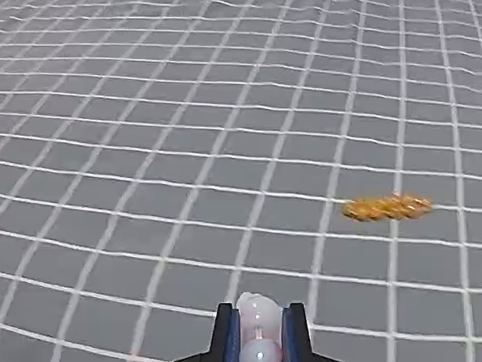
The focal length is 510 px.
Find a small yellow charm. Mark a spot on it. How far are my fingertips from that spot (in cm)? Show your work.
Where the fingertips would meet: at (269, 335), depth ≈ 12.9 cm
Small yellow charm: at (397, 206), depth ≈ 36.5 cm
Forward = object depth − fingertip depth = 36.5 − 12.9 = 23.6 cm
Right of the fingertips ≈ 9.5 cm
Down from the fingertips ≈ -2.8 cm
Straight-line distance = √(forward² + right² + down²) = √(23.6² + 9.5² + (-2.8)²) = 25.6 cm
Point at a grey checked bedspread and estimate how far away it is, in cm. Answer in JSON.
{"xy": [184, 64], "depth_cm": 52.6}
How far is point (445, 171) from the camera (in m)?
0.394
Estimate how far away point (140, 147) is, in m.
0.424
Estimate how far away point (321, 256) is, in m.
0.337
